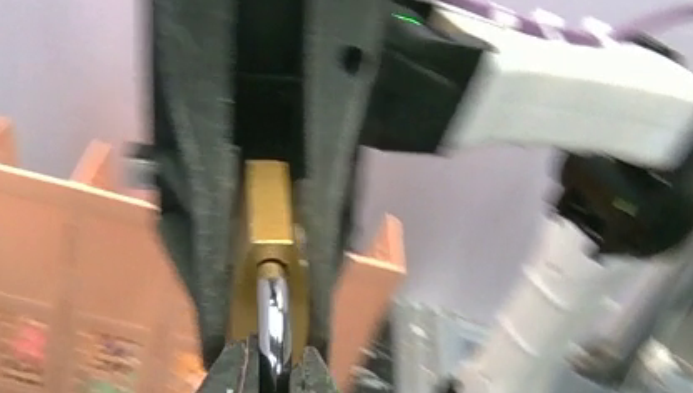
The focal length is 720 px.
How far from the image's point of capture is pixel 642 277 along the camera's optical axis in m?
0.906

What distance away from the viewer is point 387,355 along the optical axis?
0.865 m

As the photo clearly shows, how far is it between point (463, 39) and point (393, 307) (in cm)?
63.8

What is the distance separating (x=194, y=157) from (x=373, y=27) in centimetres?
5.9

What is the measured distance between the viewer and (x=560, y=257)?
1.777 feet

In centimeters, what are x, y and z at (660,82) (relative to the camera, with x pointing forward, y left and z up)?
(43.2, -17.7, 6.3)

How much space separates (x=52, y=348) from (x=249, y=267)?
0.483m

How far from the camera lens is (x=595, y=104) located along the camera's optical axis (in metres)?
0.413

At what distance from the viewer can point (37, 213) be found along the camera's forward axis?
50.5cm

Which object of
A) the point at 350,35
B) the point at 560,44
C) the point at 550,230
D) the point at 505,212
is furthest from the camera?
the point at 505,212

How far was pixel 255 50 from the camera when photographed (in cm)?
21.5

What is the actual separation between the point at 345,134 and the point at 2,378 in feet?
1.753

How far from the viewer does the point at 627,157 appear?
1.497 ft

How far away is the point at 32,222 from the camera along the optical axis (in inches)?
20.03

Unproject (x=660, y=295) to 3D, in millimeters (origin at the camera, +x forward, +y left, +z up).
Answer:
(898, -379, -122)

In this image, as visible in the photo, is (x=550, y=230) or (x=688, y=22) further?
(x=688, y=22)

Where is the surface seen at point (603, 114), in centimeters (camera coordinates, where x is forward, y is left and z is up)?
(42.1, -14.2, 4.5)

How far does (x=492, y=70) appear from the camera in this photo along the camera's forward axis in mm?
358

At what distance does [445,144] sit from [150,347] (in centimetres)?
33.4

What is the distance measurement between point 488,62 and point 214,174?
0.207 m

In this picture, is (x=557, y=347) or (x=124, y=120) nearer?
(x=557, y=347)

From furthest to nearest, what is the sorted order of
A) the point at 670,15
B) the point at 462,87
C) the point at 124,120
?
the point at 124,120 → the point at 670,15 → the point at 462,87

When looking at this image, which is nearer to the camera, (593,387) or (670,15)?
(670,15)
